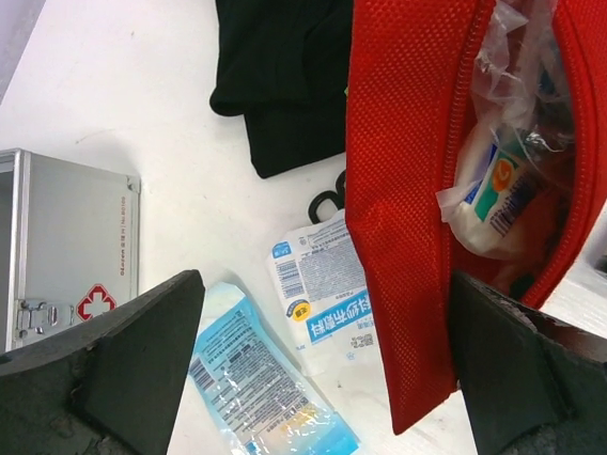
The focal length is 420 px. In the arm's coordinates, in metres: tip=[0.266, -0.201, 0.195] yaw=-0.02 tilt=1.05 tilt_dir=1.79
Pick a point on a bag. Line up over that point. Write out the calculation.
Bag: at (421, 18)
Where the gripper would land: (414, 276)
Error right in the picture ≈ 0.048 m
Error up in the picture ≈ 0.050 m
Picture right, in the arm's axes = (cos(yaw), sin(yaw)) = (cos(-0.02), sin(-0.02)) = (1.000, -0.020)
Picture up, in the arm's axes = (-sin(yaw), cos(yaw)) = (0.020, 1.000)
Move = error right · picture right + error up · picture up = 0.048 · (1.000, -0.020) + 0.050 · (0.020, 1.000) = (0.049, 0.049) m
Target = tip + move = (0.266, -0.201) + (0.049, 0.049) = (0.315, -0.152) m
Length of the move = √(0.049² + 0.049²) = 0.069 m
Lined up already (within 0.02 m)? 0.069 ≥ 0.02, so no
